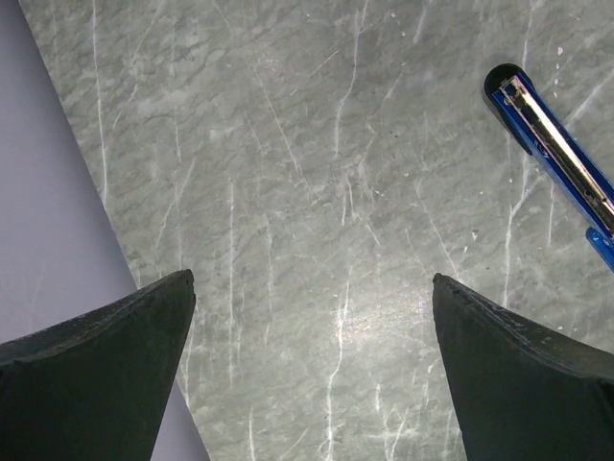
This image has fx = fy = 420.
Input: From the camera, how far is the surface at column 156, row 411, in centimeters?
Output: 12.0cm.
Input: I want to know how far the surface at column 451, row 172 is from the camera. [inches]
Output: 12.5in.
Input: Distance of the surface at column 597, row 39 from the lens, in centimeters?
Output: 27.7cm.
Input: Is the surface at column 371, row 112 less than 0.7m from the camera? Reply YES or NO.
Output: YES.
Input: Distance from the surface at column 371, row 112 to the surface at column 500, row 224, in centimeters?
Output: 13.3cm.
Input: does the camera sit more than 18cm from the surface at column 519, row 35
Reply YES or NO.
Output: YES.
